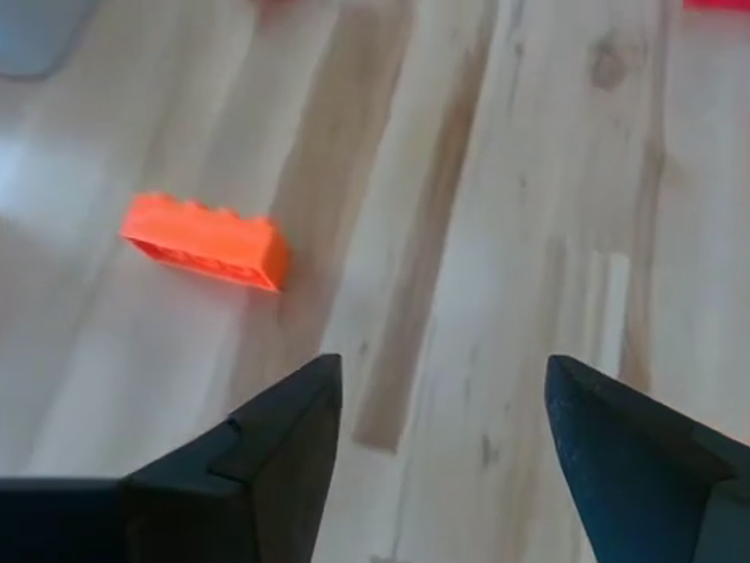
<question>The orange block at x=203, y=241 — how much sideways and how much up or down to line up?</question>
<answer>Left 95 mm, then up 2 mm.</answer>
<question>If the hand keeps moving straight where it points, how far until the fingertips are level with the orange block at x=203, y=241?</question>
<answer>112 mm.</answer>
